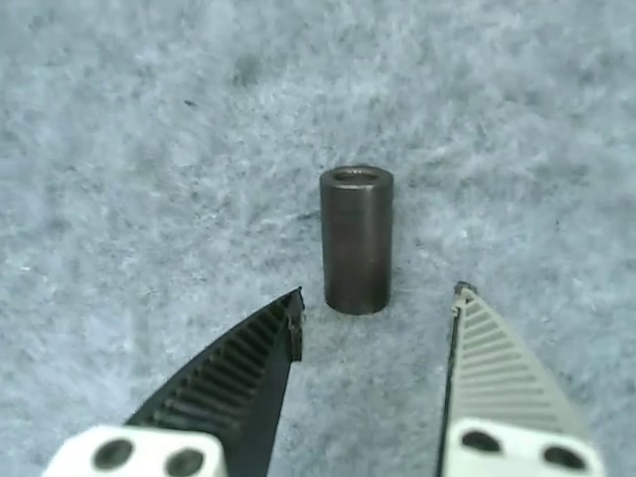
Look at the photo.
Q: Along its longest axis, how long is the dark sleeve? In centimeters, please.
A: 3.8 centimeters
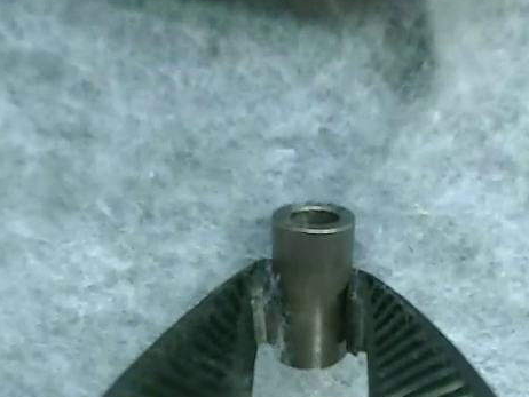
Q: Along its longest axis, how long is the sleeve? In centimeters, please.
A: 3.7 centimeters
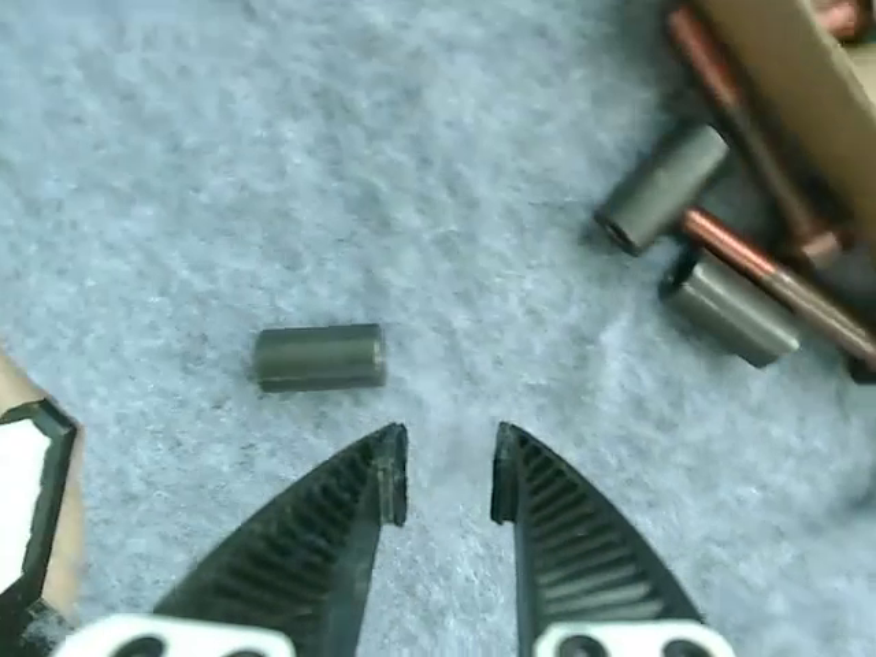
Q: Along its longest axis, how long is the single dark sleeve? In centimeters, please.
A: 3.7 centimeters
